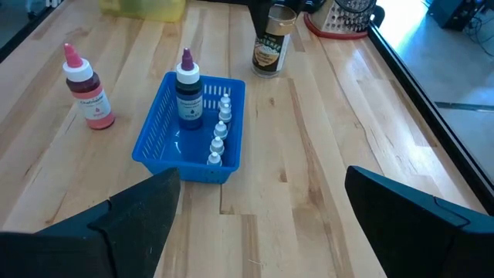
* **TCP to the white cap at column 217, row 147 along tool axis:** 17.9 cm
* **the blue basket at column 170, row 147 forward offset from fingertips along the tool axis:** 22.0 cm
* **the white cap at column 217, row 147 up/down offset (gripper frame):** down by 5.9 cm
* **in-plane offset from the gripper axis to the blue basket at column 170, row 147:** left by 11.2 cm and down by 7.5 cm
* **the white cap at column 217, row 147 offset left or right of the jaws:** left by 4.4 cm
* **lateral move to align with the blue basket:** left by 11.2 cm
